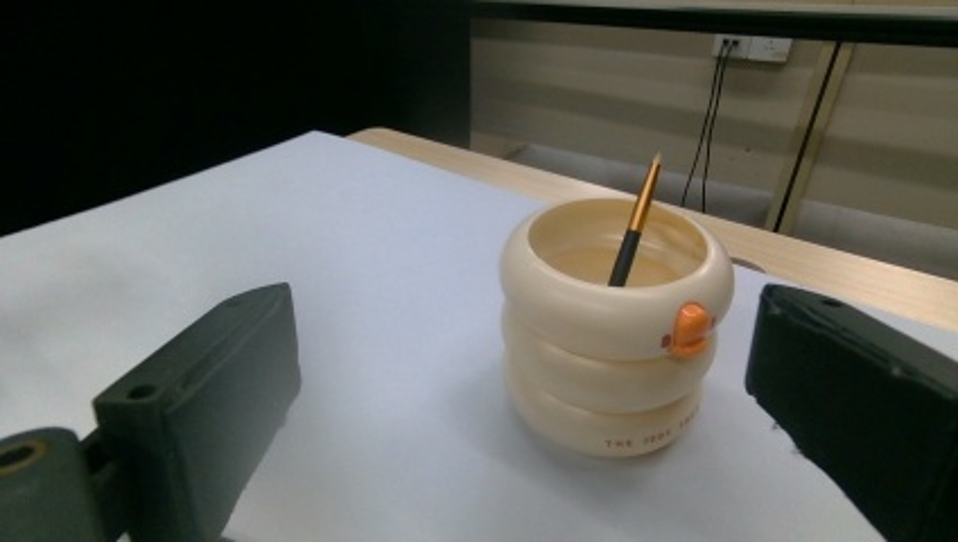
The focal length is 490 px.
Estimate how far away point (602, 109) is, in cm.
153.9
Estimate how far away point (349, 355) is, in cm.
30.6
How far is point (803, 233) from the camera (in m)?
1.436
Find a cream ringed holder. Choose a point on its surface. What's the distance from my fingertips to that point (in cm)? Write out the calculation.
Where the fingertips would meet: at (517, 297), depth ≈ 11.2 cm
Cream ringed holder: at (615, 324), depth ≈ 18.5 cm
Forward = object depth − fingertip depth = 18.5 − 11.2 = 7.3 cm
Right of the fingertips ≈ 4.3 cm
Down from the fingertips ≈ 1.4 cm
Straight-line distance = √(forward² + right² + down²) = √(7.3² + 4.3² + 1.4²) = 8.6 cm
